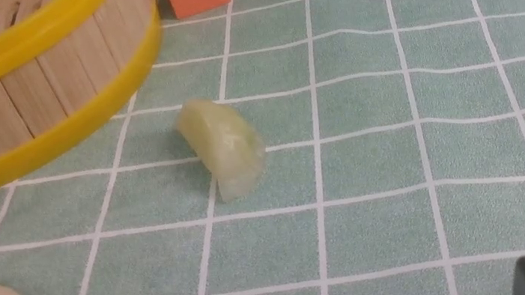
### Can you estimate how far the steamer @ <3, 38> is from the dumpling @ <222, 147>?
10.6 cm.

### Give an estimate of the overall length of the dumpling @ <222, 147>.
5.0 cm.

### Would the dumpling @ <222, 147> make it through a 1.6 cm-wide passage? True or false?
False.

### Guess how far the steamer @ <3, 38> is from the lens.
29.7 cm.

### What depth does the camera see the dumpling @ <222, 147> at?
30.2 cm.

